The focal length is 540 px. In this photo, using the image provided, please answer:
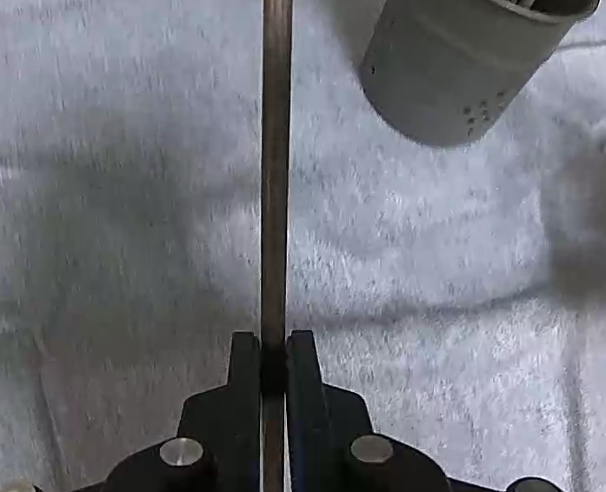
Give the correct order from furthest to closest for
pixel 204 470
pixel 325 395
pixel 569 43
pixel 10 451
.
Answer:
pixel 569 43, pixel 10 451, pixel 325 395, pixel 204 470

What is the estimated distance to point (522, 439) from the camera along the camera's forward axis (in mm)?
211

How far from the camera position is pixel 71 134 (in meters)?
0.224

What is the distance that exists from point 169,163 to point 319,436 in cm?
16.7

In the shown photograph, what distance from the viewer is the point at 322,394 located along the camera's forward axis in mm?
99

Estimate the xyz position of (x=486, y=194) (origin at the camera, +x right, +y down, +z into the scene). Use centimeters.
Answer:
(8.9, -2.4, 24.8)

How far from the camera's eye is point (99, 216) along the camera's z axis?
214mm

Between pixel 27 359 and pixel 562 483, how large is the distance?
0.238m

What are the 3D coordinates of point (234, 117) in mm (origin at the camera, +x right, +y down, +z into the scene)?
(-31, -59, 240)

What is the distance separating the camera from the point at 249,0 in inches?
10.45

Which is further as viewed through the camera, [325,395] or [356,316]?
[356,316]

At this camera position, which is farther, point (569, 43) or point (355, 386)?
point (569, 43)

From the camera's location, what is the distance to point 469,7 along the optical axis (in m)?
0.167

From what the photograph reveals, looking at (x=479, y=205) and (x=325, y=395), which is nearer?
(x=325, y=395)

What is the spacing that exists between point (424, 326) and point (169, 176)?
0.417 ft

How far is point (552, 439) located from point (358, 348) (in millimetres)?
103

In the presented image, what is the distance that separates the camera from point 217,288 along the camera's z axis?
21.3 cm

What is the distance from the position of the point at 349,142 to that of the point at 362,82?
34 millimetres

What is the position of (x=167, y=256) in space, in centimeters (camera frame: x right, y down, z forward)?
(-5.5, 0.5, 21.3)

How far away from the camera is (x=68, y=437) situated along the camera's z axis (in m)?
0.184

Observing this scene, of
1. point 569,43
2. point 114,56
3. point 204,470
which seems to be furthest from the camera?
point 569,43

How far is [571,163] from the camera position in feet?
0.863

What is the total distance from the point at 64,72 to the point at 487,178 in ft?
0.706
